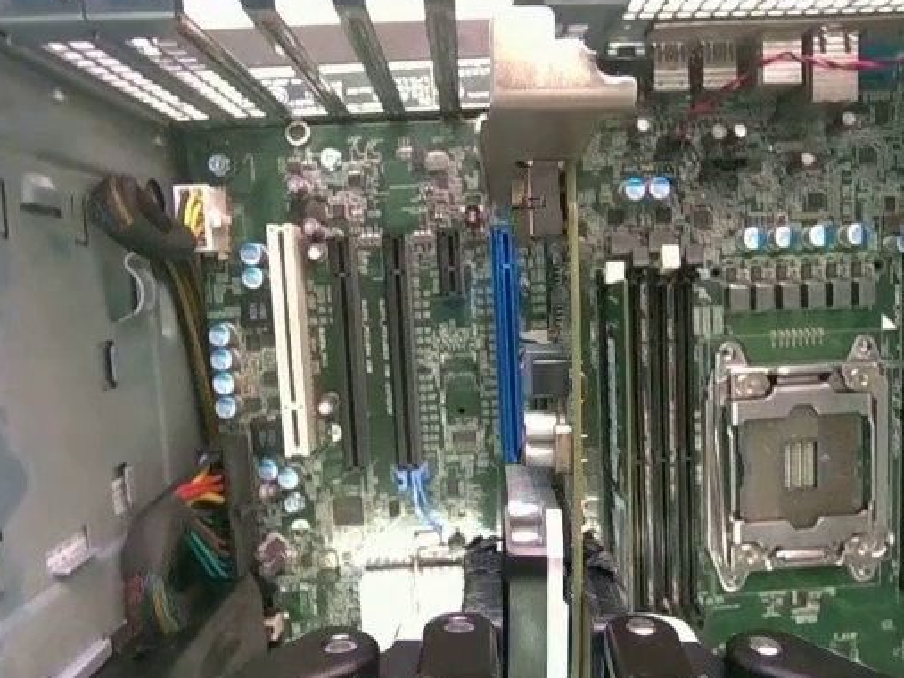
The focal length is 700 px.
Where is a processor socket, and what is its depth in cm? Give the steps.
Position in the image: (796, 432)
Endpoints: (793, 365), (800, 567)
Span in pixels = sqrt((800 - 793)**2 + (567 - 365)**2) = 202 px
Actual span ~ 8.3 cm
Distance = focal length * actual span / span in pixels = 700 * 8.3 / 202 = 28.8 cm
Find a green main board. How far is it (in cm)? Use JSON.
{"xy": [355, 530], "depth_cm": 27.9}
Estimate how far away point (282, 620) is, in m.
0.282
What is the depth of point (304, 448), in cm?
26.0
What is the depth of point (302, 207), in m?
0.265
